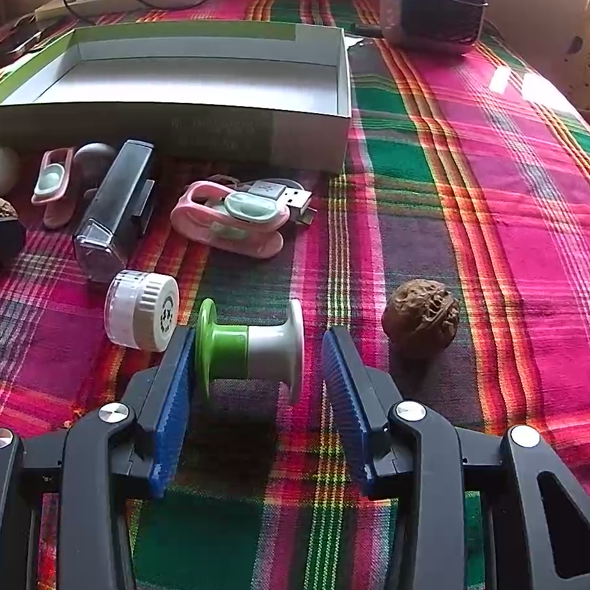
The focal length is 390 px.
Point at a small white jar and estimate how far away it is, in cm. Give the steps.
Pixel: (141, 312)
Opposite edges: (134, 349), (148, 272)
Apparent size = sqrt((148 - 134)**2 + (349 - 272)**2) = 78 px
Physical size ~ 2.6 cm
Distance = focal length * physical size / apparent size = 390 * 2.6 / 78 = 13.0 cm
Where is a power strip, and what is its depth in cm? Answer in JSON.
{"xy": [123, 0], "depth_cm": 44.6}
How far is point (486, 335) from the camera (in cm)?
13.7
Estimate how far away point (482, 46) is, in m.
0.403
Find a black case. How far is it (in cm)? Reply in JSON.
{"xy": [119, 208], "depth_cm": 15.2}
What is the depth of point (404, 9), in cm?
31.3
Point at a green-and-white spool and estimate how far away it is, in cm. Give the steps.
Pixel: (250, 350)
Opposite edges: (194, 349), (303, 351)
Apparent size = sqrt((303 - 194)**2 + (351 - 349)**2) = 109 px
Physical size ~ 3.0 cm
Distance = focal length * physical size / apparent size = 390 * 3.0 / 109 = 10.7 cm
